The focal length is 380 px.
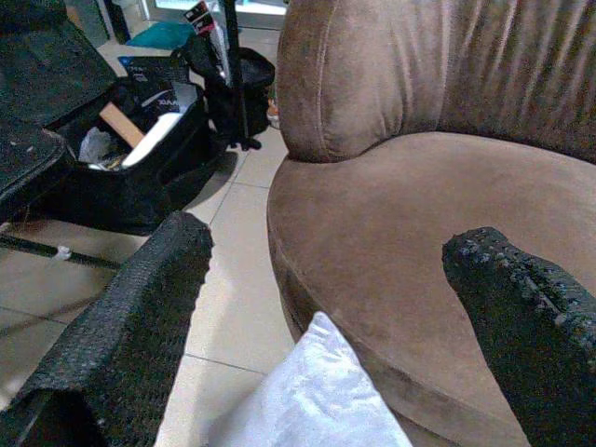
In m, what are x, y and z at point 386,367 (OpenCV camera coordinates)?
(0.113, 0.183, 0.474)

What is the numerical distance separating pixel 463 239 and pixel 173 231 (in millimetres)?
72

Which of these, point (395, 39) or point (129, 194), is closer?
point (395, 39)

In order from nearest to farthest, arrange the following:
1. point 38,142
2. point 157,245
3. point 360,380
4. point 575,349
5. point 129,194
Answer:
point 575,349 → point 157,245 → point 360,380 → point 38,142 → point 129,194

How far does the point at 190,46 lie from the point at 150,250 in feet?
4.445

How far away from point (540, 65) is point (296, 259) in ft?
1.784

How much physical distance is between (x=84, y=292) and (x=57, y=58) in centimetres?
78.4

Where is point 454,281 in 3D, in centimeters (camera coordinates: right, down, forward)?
(4.3, 1.6, 10.1)

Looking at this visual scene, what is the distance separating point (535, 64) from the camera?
64.7 cm

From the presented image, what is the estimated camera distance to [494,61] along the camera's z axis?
26.10 inches

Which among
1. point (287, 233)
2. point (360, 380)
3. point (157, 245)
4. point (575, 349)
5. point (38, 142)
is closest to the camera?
point (575, 349)

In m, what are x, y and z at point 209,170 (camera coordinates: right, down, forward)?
(-0.275, -0.162, 1.161)

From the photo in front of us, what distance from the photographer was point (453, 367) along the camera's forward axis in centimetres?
43.2

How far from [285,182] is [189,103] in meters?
0.743

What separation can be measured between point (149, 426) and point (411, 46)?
706 mm

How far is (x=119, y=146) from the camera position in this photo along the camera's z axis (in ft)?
4.367

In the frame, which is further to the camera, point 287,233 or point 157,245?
point 287,233

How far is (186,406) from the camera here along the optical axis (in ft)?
2.568

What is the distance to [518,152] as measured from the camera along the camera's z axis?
0.692 meters

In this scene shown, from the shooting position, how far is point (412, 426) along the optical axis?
22.04 inches

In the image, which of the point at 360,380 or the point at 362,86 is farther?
the point at 362,86

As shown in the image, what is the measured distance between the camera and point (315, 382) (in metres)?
0.478

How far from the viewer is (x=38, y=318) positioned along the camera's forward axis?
912mm
